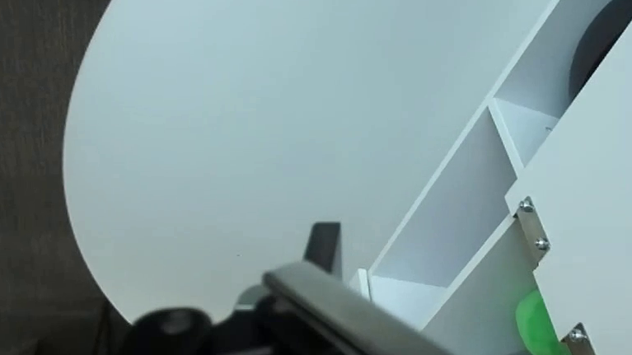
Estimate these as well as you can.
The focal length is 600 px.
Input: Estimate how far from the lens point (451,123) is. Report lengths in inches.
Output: 23.8 in
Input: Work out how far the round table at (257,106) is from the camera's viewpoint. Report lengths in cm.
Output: 58.1 cm
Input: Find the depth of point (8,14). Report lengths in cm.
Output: 133.2 cm
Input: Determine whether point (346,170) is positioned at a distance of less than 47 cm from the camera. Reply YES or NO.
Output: NO
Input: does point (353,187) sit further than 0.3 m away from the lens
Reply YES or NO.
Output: YES
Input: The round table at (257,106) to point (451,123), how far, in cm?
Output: 19.4 cm
